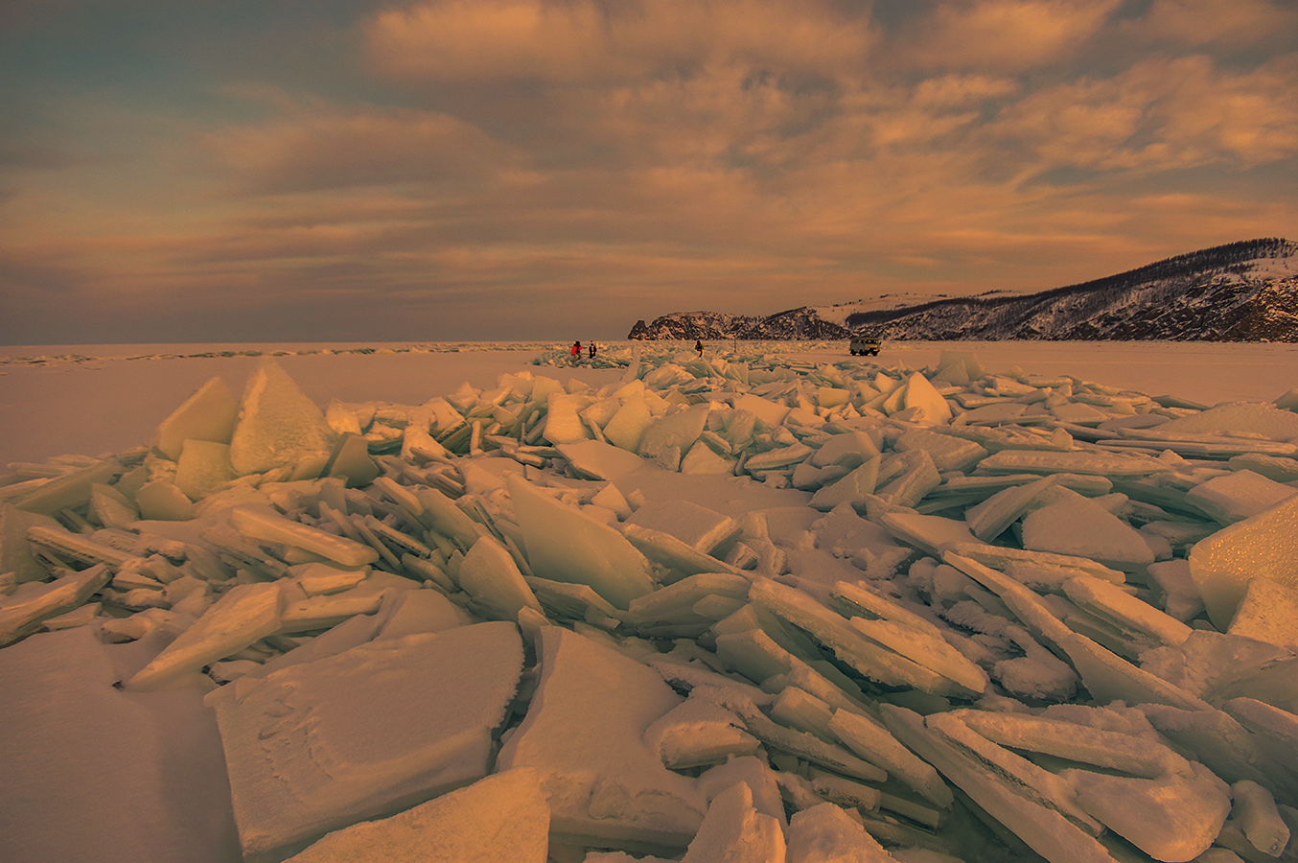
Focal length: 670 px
the ice shard at (x=343, y=752) range from camera: 1.97 m
